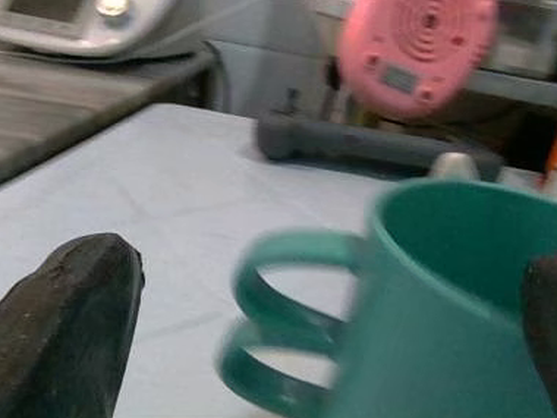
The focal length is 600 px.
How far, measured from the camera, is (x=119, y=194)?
0.374 m

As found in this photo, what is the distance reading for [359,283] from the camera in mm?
149

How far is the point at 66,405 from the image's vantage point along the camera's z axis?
6.8 cm

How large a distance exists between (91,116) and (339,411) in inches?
17.40

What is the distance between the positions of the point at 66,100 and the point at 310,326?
0.463 m

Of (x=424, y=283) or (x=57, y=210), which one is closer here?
(x=424, y=283)

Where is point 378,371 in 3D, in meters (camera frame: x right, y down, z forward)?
(0.023, 0.038, 0.136)

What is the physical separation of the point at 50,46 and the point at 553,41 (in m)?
0.547

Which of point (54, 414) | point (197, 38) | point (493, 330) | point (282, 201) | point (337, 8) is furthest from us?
point (197, 38)

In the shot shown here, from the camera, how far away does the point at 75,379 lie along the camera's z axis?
0.070m

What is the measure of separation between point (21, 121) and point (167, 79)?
0.978 ft

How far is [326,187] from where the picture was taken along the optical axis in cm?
45.4

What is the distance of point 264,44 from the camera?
3.122 ft

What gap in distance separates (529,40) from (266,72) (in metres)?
0.447

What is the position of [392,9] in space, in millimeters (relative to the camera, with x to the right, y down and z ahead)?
(102, -179, 539)

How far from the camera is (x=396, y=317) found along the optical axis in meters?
0.129

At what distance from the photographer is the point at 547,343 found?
0.094 metres

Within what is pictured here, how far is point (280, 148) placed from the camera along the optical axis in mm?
494

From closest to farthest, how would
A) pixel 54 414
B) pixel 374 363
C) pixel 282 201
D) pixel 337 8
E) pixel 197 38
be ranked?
pixel 54 414
pixel 374 363
pixel 282 201
pixel 337 8
pixel 197 38

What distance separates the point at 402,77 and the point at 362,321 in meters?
0.446

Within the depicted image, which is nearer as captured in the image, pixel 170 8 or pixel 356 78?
pixel 356 78

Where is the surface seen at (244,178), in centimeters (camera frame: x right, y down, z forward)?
(-2.6, -2.3, 44.2)

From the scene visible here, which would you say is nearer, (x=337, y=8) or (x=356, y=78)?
(x=356, y=78)
